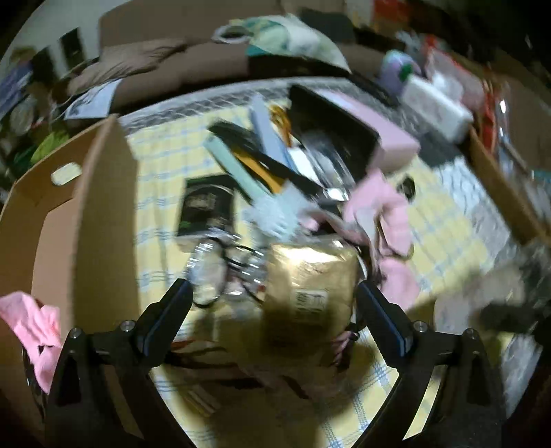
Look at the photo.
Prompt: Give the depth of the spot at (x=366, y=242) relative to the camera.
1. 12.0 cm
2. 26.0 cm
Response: 1

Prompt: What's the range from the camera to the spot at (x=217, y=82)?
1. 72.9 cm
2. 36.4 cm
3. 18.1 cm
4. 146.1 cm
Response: 1

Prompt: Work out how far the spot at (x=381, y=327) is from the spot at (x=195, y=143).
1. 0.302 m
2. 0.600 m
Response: 1

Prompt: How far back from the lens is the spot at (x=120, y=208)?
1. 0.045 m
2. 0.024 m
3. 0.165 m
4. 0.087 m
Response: 3

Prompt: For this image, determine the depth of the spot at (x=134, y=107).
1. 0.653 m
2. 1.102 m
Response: 1

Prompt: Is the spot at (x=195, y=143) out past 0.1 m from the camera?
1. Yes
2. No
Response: 1

